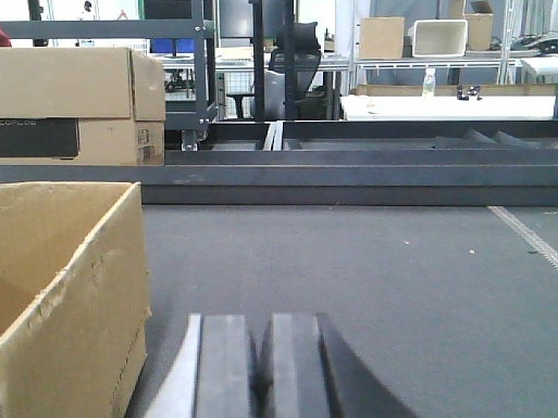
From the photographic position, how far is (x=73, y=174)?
101.5 centimetres

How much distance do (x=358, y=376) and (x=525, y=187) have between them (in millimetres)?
1006

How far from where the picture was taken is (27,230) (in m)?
0.54

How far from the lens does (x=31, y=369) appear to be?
0.894 feet

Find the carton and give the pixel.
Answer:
(25, 309)

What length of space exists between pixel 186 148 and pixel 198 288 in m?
0.97

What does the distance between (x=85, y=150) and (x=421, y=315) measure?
0.70m

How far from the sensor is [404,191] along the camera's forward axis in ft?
3.29

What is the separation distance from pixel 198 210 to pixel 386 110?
1347 millimetres

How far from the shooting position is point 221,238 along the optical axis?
0.88m

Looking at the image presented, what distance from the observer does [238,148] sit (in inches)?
67.00

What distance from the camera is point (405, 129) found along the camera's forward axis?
181.8 centimetres

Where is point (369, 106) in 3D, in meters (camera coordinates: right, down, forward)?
(0.370, -0.421, 2.226)

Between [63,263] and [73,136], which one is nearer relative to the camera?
[63,263]

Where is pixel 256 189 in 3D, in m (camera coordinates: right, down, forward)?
(-0.043, -0.037, 1.007)

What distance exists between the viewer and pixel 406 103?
89.73 inches

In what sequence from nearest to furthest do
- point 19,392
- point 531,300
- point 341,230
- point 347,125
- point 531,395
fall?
point 19,392 < point 531,395 < point 531,300 < point 341,230 < point 347,125

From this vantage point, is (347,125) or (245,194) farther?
(347,125)
